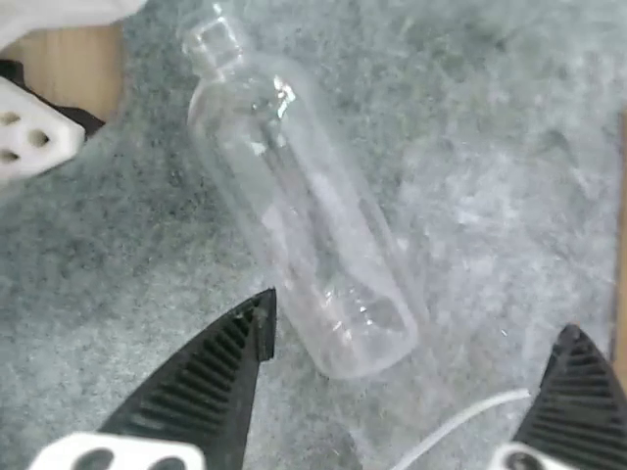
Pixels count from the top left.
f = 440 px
Operator: What's the depth to pixel <241, 218>?
Robot: Approx. 164 millimetres.
Operator: How far does pixel <585, 389> lie from the point of view of this shot?
Robot: Approx. 89 millimetres.
Operator: How far is pixel <501, 351> from where the picture was taken?
Robot: Approx. 193 millimetres.
Operator: How far away does pixel <213, 349> sit from the point where this was shot?
Robot: Approx. 104 millimetres.
